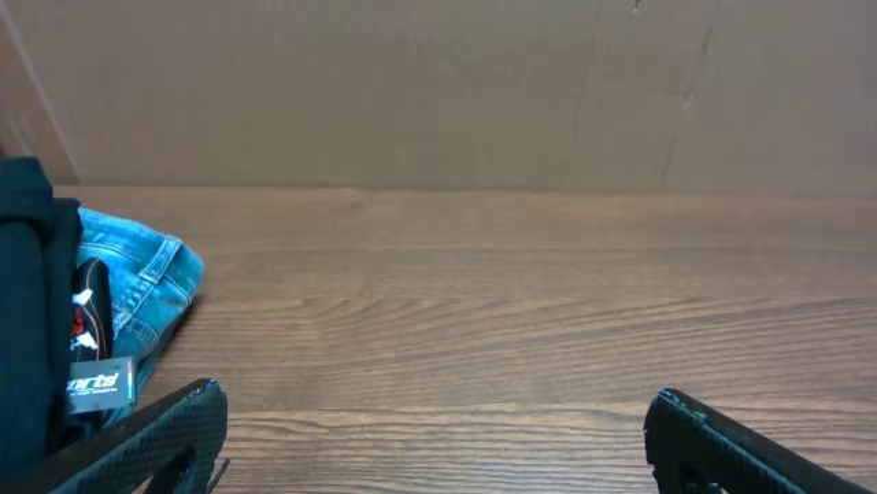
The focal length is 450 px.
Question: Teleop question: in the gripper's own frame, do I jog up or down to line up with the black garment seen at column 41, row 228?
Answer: down

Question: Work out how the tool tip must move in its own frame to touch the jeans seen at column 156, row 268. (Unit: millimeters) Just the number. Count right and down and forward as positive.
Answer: -209, 85, 215

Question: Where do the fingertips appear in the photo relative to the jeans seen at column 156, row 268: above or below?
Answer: below

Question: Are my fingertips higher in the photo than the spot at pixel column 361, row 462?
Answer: yes

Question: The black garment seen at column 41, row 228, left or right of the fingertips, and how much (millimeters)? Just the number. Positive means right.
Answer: -229

